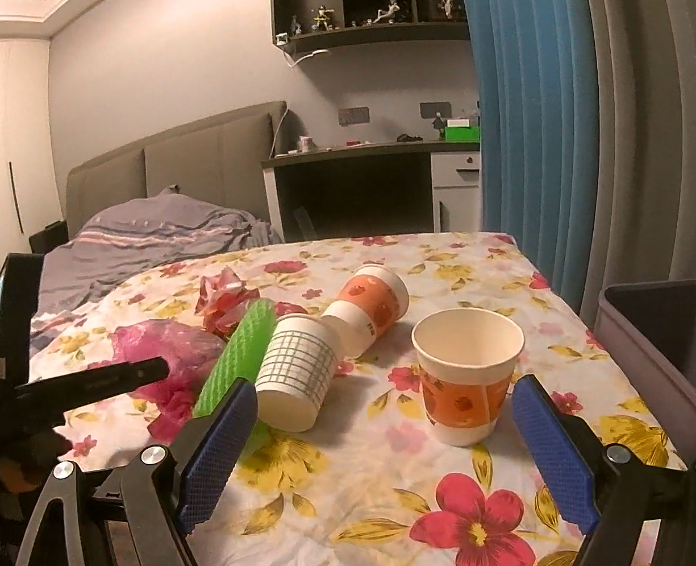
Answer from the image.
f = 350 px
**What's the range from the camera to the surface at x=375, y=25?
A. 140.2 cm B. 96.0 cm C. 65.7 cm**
A.

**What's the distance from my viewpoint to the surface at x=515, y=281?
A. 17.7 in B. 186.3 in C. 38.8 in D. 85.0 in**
A.

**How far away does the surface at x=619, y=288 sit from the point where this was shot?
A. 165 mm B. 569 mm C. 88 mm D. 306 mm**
D.

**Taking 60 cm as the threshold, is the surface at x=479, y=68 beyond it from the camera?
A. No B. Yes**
B.

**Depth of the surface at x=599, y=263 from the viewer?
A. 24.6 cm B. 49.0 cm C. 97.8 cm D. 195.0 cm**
B.

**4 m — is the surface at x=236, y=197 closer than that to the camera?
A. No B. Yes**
B.

